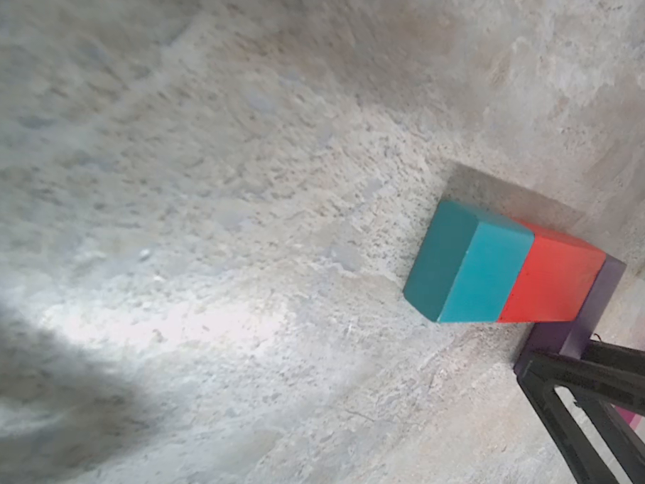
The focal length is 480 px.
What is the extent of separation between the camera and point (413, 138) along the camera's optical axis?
11.1 cm

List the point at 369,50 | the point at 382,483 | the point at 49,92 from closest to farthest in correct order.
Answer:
the point at 49,92
the point at 369,50
the point at 382,483

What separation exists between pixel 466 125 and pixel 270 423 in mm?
87

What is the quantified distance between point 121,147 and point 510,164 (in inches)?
4.00

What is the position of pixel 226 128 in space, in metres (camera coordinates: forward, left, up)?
(0.089, 0.016, 0.018)

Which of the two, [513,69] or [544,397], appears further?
[544,397]

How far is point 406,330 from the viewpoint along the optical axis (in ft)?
0.464

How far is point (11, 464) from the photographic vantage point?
9.6 cm

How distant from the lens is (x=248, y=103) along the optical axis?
0.089 meters

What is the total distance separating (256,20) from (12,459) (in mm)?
82

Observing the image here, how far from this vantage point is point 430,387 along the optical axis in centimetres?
16.3

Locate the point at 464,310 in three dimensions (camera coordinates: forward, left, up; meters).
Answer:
(0.128, -0.040, -0.018)

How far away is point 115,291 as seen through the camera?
3.61 inches

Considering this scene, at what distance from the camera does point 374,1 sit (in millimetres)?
91

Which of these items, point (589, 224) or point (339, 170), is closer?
point (339, 170)

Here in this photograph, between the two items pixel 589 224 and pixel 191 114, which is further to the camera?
pixel 589 224

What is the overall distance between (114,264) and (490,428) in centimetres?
18.1

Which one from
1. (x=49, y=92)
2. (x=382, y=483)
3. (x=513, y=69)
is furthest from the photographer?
(x=382, y=483)

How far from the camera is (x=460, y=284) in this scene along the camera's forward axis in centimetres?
12.1

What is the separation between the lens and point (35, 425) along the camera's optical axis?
0.095 meters

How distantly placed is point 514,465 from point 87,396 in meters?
0.232

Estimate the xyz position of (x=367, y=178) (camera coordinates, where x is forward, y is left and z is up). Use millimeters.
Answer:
(109, -11, 13)

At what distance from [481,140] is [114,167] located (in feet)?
0.284
